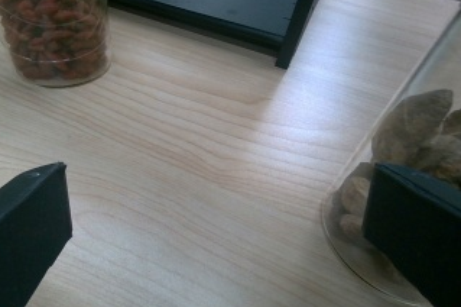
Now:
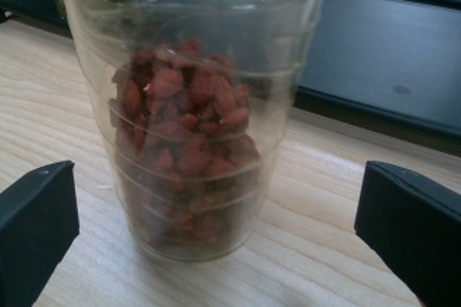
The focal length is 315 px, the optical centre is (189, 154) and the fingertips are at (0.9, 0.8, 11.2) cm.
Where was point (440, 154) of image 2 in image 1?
[246, 50]
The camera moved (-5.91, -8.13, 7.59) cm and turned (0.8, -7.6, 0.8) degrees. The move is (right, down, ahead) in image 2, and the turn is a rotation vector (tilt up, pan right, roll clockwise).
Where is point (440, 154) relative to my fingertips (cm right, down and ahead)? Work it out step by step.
Match in image 1: (246, 50)
Lens distortion: small
Corrected for the turn = (246, 50) rotated by (-0.8, 7.6, -0.8) degrees = (289, 50)
Disparity in x = 289 - 440 = -151 px
Pixels from centre = 289 - 189 = 100 px
Depth = (focal length * move right - pixels from centre * move ahead) / disparity = (315 * (-5.91) - 100 * 7.59) / (-151) = (-1861.65 - 759) / (-151) = -2620.65 / (-151) = 17.4 cm
Right of the camera = (x - centre x) * depth / focal length = (440 - 189) * 17.4 / 315 = 13.9 cm
Down from the camera = (y - centre y) * depth / focal length = (154 - 154) * 17.4 / 315 = 0.0 cm
From the fingertips = (right, down, depth) - fingertips = (13.9, 0.0, 17.4) - (0.9, 0.8, 11.2) = (13.0, -0.8, 6.2) cm
Between the fingers? no
